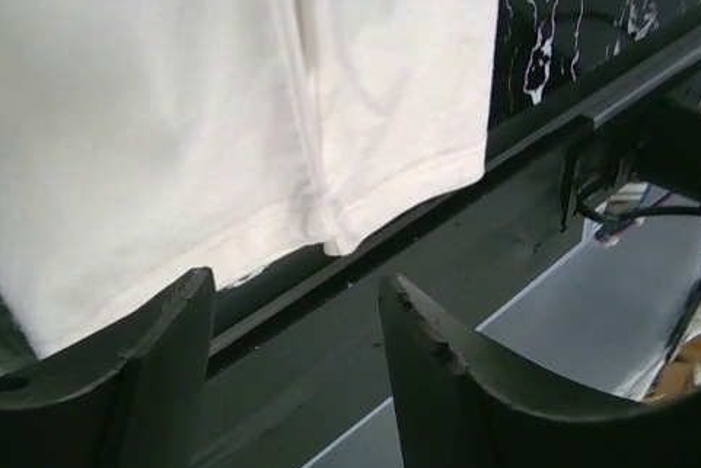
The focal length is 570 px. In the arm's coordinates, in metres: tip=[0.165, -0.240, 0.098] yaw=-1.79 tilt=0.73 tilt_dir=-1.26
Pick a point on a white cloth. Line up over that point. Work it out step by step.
White cloth: pixel (153, 67)
Going straight down, the gripper lands at: (152, 166)
Gap right in the picture ≈ 0.004 m
Gap up in the picture ≈ 0.036 m
Picture right, in the arm's axes = (cos(yaw), sin(yaw)) = (cos(-1.79), sin(-1.79)) = (-0.217, -0.976)
Picture up, in the arm's axes = (-sin(yaw), cos(yaw)) = (0.976, -0.217)
Move = gap right · picture right + gap up · picture up = 0.004 · (-0.217, -0.976) + 0.036 · (0.976, -0.217) = (0.034, -0.012) m
Goal = tip + move = (0.165, -0.240) + (0.034, -0.012) = (0.199, -0.252) m
Length of the move = √(0.034² + (-0.012)²) = 0.036 m
Lined up before the move (within 0.02 m)? 0.036 ≥ 0.02, so no
